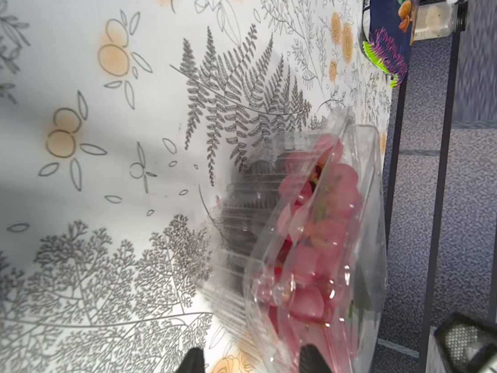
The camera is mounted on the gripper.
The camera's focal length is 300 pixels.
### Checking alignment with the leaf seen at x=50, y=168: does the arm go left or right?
left

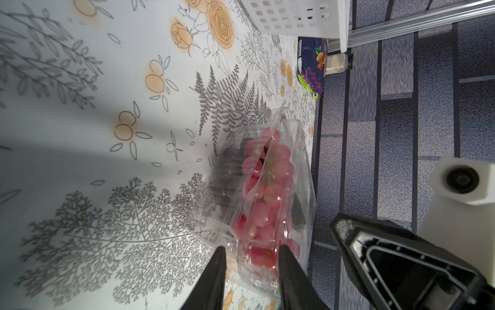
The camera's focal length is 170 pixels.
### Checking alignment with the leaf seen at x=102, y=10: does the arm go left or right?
left

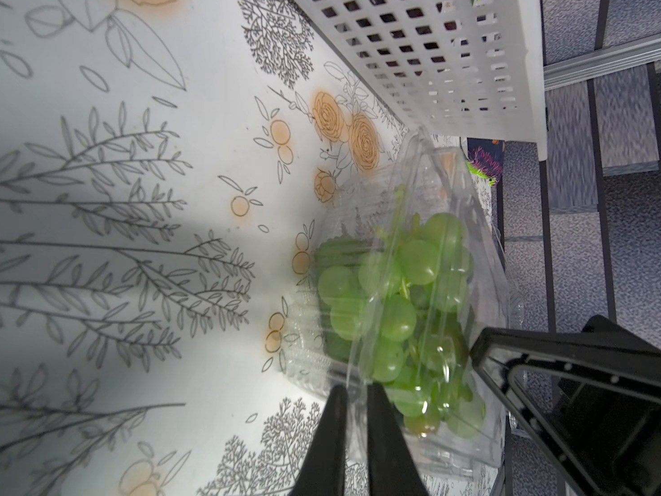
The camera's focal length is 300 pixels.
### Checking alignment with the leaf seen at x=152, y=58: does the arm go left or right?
left

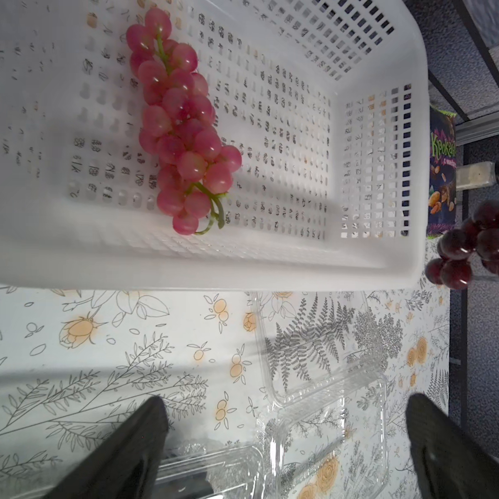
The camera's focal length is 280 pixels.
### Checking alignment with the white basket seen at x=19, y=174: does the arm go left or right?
left

